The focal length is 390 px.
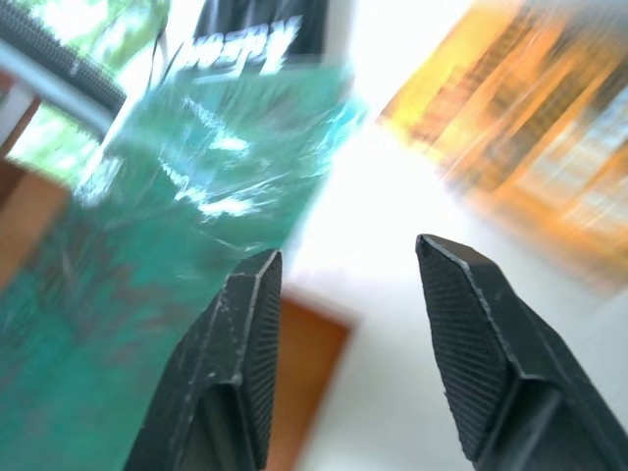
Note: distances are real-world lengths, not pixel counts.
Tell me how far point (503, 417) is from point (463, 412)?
14mm

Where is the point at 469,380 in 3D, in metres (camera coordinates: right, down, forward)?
(0.029, 0.027, 0.072)

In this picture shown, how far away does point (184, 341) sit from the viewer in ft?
0.215

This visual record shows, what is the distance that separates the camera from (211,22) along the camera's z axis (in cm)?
46.1

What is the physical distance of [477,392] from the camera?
0.068 m

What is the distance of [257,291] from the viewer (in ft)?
0.242

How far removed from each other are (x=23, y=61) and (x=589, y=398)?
0.732 metres

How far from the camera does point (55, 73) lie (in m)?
0.578

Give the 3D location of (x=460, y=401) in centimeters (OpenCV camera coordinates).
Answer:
(2.9, 3.3, 7.7)

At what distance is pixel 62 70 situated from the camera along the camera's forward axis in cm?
57.9

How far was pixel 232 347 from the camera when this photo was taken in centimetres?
6.2

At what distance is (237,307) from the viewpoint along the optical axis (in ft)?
0.227

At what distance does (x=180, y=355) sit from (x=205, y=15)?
1.689 ft

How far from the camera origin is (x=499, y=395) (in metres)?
0.061

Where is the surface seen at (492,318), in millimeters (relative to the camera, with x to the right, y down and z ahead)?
(30, 14, 64)

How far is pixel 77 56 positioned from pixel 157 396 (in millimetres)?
700

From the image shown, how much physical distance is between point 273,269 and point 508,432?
0.184 feet
